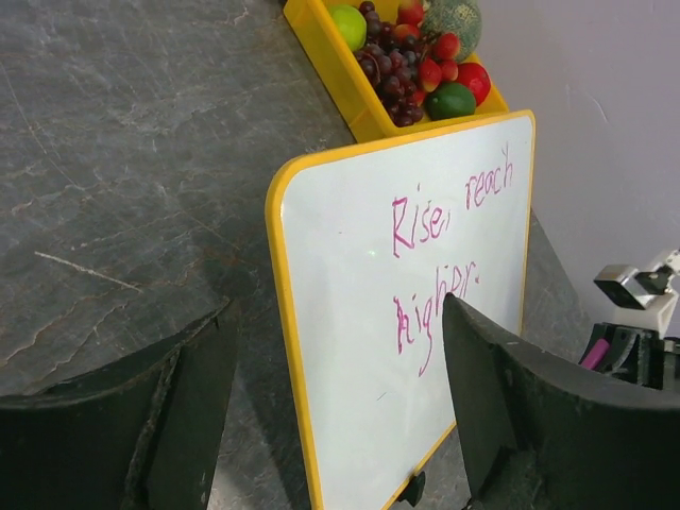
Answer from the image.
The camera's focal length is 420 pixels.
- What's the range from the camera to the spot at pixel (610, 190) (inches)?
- 28 inches
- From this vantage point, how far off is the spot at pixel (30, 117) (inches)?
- 12 inches
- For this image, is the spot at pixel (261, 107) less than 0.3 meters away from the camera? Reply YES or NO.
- NO
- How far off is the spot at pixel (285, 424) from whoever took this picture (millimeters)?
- 326 millimeters
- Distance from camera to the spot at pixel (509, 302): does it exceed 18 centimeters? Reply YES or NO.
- YES
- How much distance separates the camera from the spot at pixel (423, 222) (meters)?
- 0.29 meters
